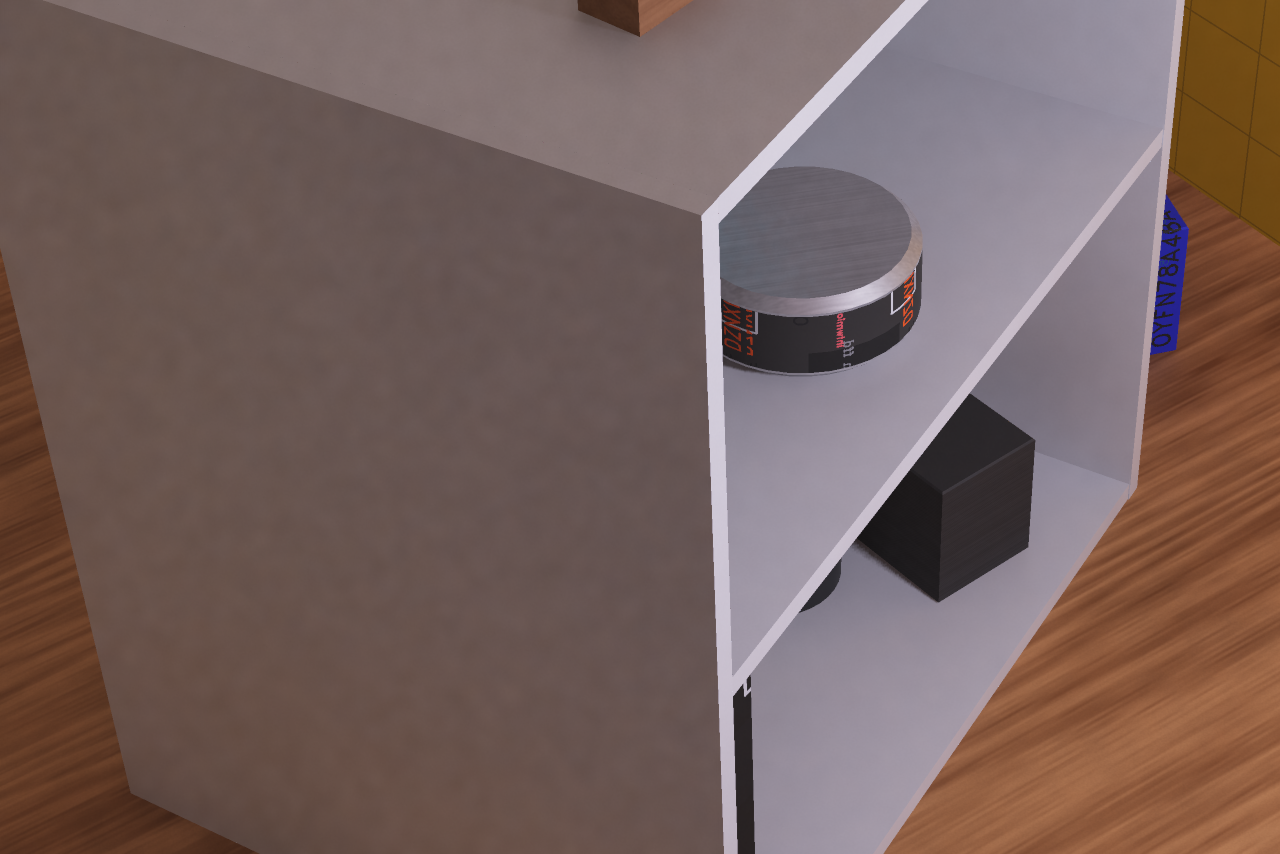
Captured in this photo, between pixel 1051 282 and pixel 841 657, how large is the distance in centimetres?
19.6

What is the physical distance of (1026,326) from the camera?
47.15 inches

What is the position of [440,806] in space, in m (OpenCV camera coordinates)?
(-0.071, 0.134, 1.005)

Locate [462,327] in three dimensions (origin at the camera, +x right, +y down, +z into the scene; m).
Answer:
(-0.053, -0.029, 0.840)

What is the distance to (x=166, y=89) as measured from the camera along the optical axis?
2.781 ft

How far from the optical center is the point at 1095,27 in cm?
108.7

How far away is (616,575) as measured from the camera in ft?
2.860

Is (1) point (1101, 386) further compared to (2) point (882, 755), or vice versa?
(1) point (1101, 386)

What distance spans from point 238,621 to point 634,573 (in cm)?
19.8

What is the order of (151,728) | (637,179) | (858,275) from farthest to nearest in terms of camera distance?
(151,728) > (858,275) > (637,179)

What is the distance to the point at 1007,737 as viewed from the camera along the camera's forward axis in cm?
112.5

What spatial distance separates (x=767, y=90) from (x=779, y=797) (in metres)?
0.377

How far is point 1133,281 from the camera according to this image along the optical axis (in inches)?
45.35

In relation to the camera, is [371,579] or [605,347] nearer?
[605,347]

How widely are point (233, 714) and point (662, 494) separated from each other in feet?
0.896

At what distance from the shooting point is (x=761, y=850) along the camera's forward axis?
1.075 meters

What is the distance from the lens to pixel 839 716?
1.125m
